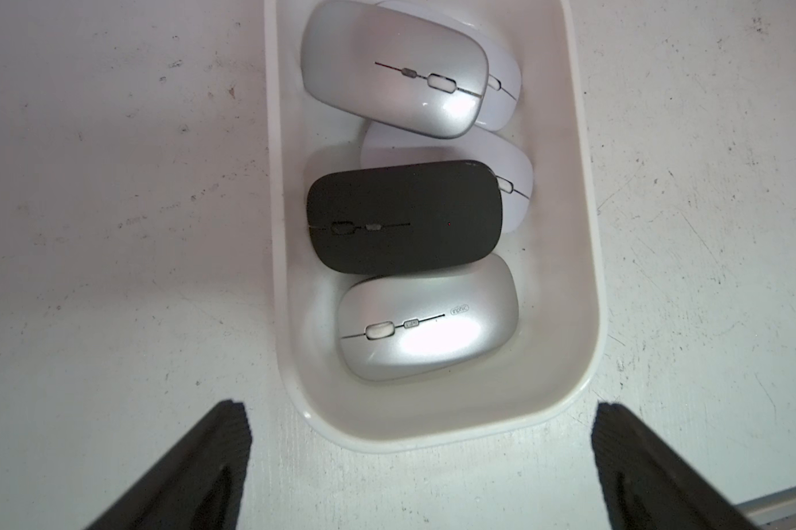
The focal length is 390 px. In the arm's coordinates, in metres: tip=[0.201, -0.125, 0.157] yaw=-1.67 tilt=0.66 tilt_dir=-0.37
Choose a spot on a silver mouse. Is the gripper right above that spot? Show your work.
Silver mouse: at (426, 329)
Going straight down, the gripper lands at: (388, 341)
Gap right in the image ≈ 0.021 m
Gap up in the image ≈ 0.006 m
Image right, in the arm's axes = (cos(yaw), sin(yaw)) = (cos(-1.67), sin(-1.67)) = (-0.099, -0.995)
Image up, in the arm's axes = (-sin(yaw), cos(yaw)) = (0.995, -0.099)
Move = gap right * image right + gap up * image up = 0.021 * (-0.099, -0.995) + 0.006 * (0.995, -0.099) = (0.004, -0.021) m
Goal = tip + move = (0.201, -0.125) + (0.004, -0.021) = (0.205, -0.146) m
Length of the move = sqrt(0.004^2 + (-0.021)^2) = 0.021 m
Lined up (within 0.02 m)? 0.021 >= 0.02, so no
